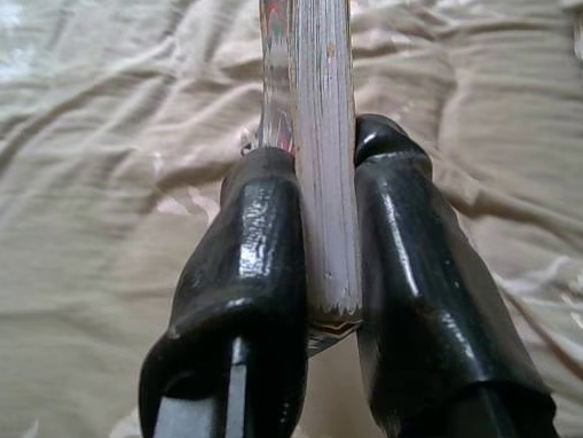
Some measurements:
Q1. Who is nearer to the camera, the surface at (301,142) or the surface at (533,68)? Format: JSON
A1. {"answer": "surface at (301,142)"}

Q2. Who is nearer to the camera, the surface at (467,158) or the surface at (572,247)? Format: JSON
A2. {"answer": "surface at (572,247)"}

Q3. Who is nearer to the camera, the surface at (135,143) or the surface at (139,330)? Format: JSON
A3. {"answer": "surface at (139,330)"}

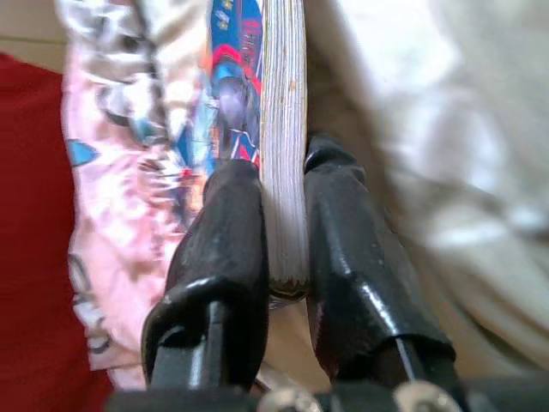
Q4. Who is nearer to the camera, the surface at (138,171) or the surface at (244,126)? Format: JSON
A4. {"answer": "surface at (244,126)"}

Q5. Who is nearer to the camera, the surface at (226,68) or the surface at (154,106)? Format: JSON
A5. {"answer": "surface at (226,68)"}

Q6. Who is nearer to the camera, the surface at (286,209) or the surface at (156,16)? Format: JSON
A6. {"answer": "surface at (286,209)"}

